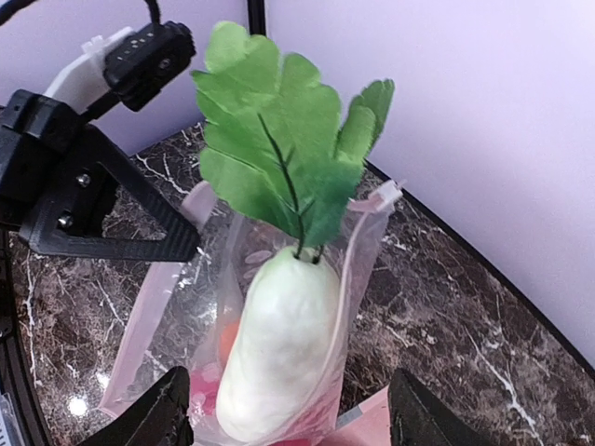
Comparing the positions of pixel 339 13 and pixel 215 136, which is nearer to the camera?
pixel 215 136

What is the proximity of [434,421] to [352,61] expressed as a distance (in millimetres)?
594

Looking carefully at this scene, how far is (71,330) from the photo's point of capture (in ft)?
1.28

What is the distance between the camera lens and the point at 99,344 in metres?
0.38

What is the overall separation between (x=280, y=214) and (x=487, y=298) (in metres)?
0.45

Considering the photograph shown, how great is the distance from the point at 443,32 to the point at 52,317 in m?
0.75

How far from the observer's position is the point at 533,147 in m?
0.35

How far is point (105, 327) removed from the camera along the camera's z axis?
39.9 cm

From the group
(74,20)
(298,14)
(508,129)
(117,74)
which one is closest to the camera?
(117,74)

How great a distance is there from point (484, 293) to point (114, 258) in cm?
50.4

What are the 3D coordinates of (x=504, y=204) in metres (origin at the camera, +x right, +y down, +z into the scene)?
(0.324, -0.029, 0.429)

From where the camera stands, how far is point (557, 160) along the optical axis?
32.5 cm

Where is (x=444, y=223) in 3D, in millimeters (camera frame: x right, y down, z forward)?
(263, 0, 531)

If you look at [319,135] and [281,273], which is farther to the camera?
[281,273]

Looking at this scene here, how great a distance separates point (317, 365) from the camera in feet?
0.45

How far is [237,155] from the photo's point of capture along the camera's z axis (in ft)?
0.41

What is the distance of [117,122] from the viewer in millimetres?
600

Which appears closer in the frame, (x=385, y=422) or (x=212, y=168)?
(x=212, y=168)

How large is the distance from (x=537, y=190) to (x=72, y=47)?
2.706 feet

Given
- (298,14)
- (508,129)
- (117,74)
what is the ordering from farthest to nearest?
(298,14) > (508,129) > (117,74)

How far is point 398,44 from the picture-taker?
1.453 ft

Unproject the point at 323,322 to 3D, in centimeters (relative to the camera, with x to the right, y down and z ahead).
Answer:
(1.1, 4.3, 13.4)

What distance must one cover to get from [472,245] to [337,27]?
1.541 ft
